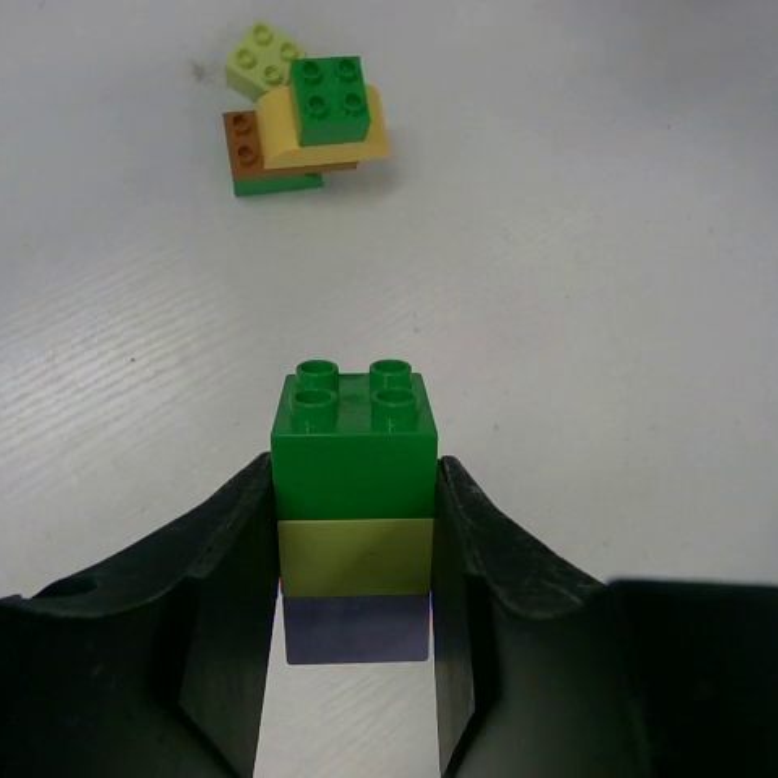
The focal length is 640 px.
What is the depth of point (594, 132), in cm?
36.9
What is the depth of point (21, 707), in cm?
4.5
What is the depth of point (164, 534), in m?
0.096
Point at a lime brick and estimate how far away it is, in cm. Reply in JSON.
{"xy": [341, 558], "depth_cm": 12.8}
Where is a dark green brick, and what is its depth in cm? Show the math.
Location: (355, 433)
Endpoints: (271, 440), (436, 440)
Size in the image = 436 − 271 = 165 px
Actual size ≈ 3.0 cm
Distance = focal length × actual size / size in the image = 640 × 3.0 / 165 = 11.6 cm
